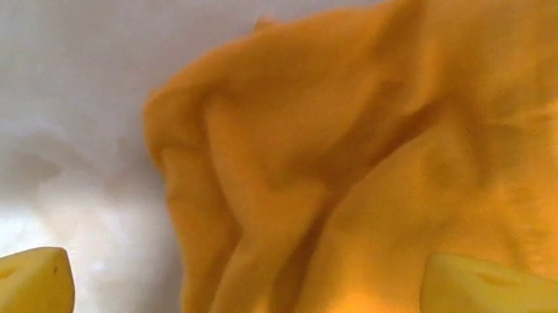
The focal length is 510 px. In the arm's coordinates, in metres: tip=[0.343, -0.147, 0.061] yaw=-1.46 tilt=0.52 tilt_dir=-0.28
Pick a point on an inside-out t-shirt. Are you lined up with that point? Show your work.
Inside-out t-shirt: at (421, 126)
Spot straight below the gripper: (230, 249)
Offset right in the image ≈ 0.040 m
Offset up in the image ≈ 0.027 m
Image right, in the arm's axes = (cos(yaw), sin(yaw)) = (cos(-1.46), sin(-1.46)) = (0.111, -0.994)
Image up, in the arm's axes = (-sin(yaw), cos(yaw)) = (0.994, 0.111)
Move = offset right * image right + offset up * image up = 0.040 * (0.111, -0.994) + 0.027 * (0.994, 0.111) = (0.031, -0.037) m
New position = tip + move = (0.343, -0.147) + (0.031, -0.037) = (0.374, -0.184) m
Length of the move = sqrt(0.031^2 + (-0.037)^2) = 0.048 m
Lined up (within 0.02 m)? 0.048 >= 0.02, so no
